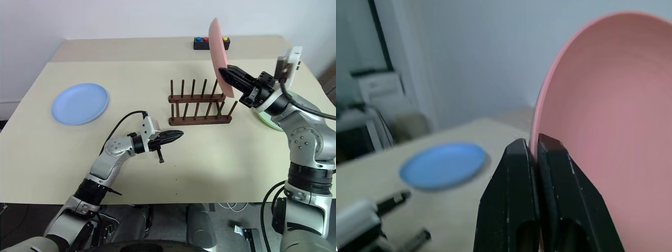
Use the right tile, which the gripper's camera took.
(1) What's the z-distance of the pink plate near x=622, y=136 from the camera? Use cm. Format: JSON
Solution: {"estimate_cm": 13}
(2) What is the depth value of the surface at x=615, y=93? Use cm. Format: JSON
Solution: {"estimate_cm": 14}
(3) Work out whether the surface at x=491, y=202 or the surface at x=589, y=66 is the more distant one. Format: JSON
Solution: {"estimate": "surface at x=589, y=66"}
(4) Guess how far the surface at x=591, y=76 is from the lens. Use cm. Format: JSON
Solution: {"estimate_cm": 13}
(5) Give the range difference of the surface at x=608, y=166 relative to the surface at x=521, y=164. Use cm. Format: JSON
Solution: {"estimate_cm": 5}
(6) In this picture, how far from the camera is the surface at x=647, y=205? Use cm. Format: JSON
Solution: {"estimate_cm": 13}
